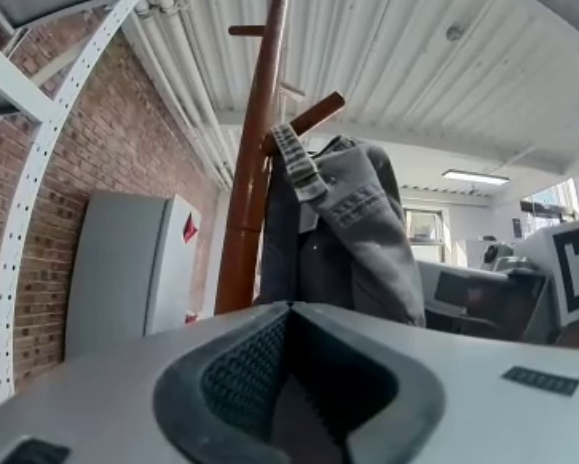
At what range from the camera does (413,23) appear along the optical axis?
1.23m

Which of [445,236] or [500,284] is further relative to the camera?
[445,236]

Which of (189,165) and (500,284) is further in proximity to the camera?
(189,165)

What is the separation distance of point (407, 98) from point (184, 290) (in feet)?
8.51

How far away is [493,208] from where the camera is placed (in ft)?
15.02

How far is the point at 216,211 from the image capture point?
4.17m

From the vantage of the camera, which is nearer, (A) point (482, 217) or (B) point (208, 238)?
(B) point (208, 238)

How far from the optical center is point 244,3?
1.21 m

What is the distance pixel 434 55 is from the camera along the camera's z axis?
1.47 m

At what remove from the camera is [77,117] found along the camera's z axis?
3.151 feet

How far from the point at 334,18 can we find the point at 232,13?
76.5 centimetres

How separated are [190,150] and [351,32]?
2.20 m

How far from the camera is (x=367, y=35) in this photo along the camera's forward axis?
140.5 cm

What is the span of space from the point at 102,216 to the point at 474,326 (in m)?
1.51

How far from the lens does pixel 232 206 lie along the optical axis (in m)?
0.21

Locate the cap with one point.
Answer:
[356, 232]

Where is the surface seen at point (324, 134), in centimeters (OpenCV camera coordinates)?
(39.5, -106.7, 249.1)

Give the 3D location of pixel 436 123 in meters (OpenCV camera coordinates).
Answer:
(1.739, -1.208, 2.377)
